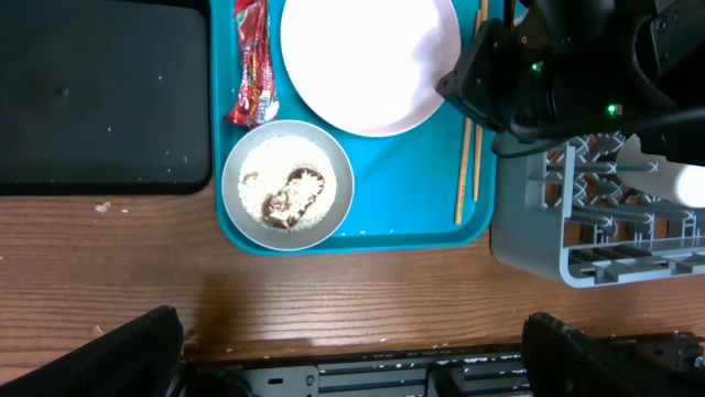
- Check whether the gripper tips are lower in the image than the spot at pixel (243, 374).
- Nope.
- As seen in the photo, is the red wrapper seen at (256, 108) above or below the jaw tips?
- The red wrapper seen at (256, 108) appears above the jaw tips in the photo.
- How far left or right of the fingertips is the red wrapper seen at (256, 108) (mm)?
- 86 mm left to line up with the red wrapper seen at (256, 108).
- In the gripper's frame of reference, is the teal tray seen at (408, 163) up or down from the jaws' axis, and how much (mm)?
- In the tool frame, the vertical correction needed to align with the teal tray seen at (408, 163) is 67 mm down.
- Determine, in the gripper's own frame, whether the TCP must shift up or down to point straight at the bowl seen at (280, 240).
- To aim directly at the bowl seen at (280, 240), the end effector must shift, in its own frame, down.
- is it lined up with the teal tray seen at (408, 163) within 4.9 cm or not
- Nope.
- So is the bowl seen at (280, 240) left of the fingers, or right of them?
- Left, no doubt.
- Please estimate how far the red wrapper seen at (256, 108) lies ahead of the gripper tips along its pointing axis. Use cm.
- About 25.0 cm.
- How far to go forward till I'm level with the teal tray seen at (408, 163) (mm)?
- Around 304 mm to go.
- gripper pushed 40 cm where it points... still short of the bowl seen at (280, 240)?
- Nope.
